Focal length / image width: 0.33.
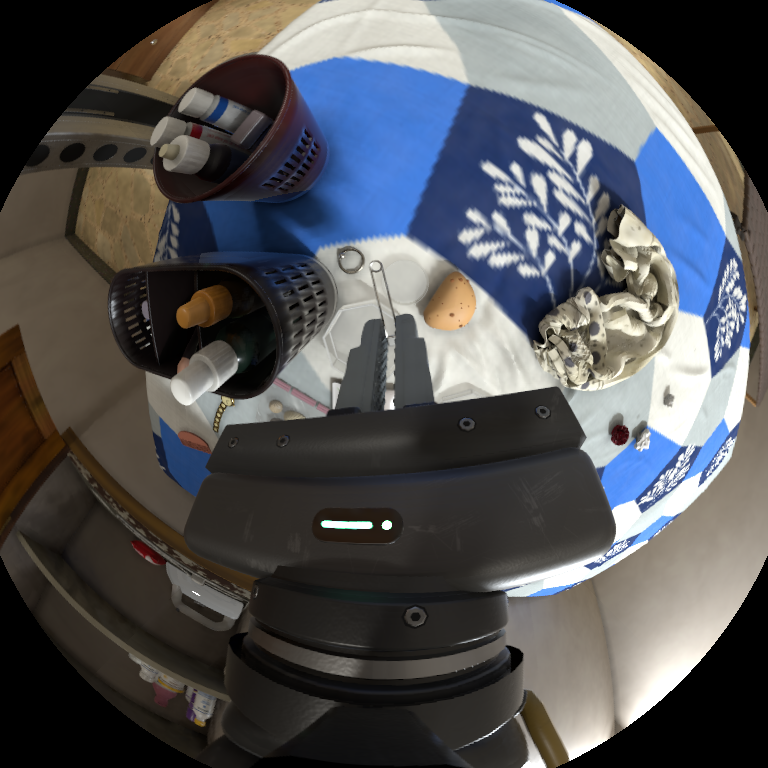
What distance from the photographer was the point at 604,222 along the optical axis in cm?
14.5

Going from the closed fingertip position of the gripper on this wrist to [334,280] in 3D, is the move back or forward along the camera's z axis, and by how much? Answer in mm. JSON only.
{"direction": "forward", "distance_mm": 59}

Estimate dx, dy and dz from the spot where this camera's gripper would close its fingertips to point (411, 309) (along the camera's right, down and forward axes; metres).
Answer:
(0.020, -0.034, 0.068)

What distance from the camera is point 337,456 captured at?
60 millimetres

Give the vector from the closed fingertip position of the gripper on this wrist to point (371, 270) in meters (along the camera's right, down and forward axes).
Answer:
(-0.011, -0.028, -0.025)

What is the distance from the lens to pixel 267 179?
0.107 m

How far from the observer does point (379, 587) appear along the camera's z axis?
32 mm

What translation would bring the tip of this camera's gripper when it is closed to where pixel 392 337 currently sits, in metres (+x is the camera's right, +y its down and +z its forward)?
(0.000, 0.004, 0.001)

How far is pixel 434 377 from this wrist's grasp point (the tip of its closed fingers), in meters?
0.110

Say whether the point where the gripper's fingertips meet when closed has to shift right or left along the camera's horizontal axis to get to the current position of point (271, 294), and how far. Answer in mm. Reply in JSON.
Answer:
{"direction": "left", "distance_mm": 61}

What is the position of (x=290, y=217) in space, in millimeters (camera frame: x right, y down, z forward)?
(-83, -149, 182)

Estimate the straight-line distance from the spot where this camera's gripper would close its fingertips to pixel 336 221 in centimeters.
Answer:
12.1

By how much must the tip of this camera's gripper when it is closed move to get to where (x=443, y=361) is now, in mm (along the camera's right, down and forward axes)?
(52, 10, 86)

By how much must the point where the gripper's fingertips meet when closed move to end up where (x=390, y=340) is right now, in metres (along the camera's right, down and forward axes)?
(-0.001, 0.006, 0.002)

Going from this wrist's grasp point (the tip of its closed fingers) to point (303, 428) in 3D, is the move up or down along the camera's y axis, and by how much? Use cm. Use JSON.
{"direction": "down", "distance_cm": 4.5}

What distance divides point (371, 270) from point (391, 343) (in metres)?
0.047

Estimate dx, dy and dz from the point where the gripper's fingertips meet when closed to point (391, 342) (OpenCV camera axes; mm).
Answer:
(0, 7, 3)

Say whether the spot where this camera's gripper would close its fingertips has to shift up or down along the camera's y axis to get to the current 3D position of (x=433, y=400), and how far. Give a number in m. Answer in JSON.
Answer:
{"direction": "down", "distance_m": 0.037}
